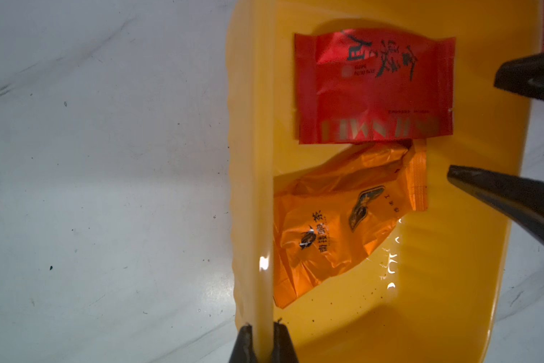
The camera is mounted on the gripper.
Moving the red sachet at (375, 78) the least distance sideways to touch a side border, which border, left or right, would it touch?
Right.
Poking the red sachet at (375, 78) so it moves away from the image's vertical centre line: left or right side?
Left.
